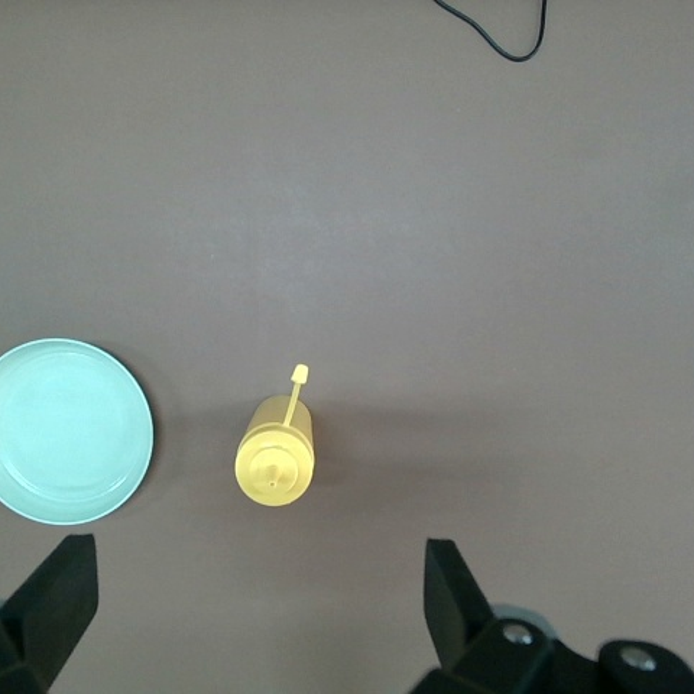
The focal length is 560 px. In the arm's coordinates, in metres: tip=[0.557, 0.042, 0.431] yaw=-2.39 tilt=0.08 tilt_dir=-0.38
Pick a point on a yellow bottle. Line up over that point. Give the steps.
Yellow bottle: at (275, 461)
Spot straight below the gripper: (297, 406)
Gap right in the image ≈ -0.016 m
Gap up in the image ≈ -0.039 m
Image right, in the arm's axes = (cos(yaw), sin(yaw)) = (cos(-2.39), sin(-2.39)) = (-0.731, -0.683)
Image up, in the arm's axes = (-sin(yaw), cos(yaw)) = (0.683, -0.731)
Move = gap right × image right + gap up × image up = -0.016 × (-0.731, -0.683) + (-0.039) × (0.683, -0.731) = (-0.015, 0.039) m
New position = tip + move = (0.557, 0.042) + (-0.015, 0.039) = (0.542, 0.081) m
Distance to move = √((-0.015)² + 0.039²) = 0.042 m
Lined up to begin with (within 0.02 m)? 0.042 ≥ 0.02, so no
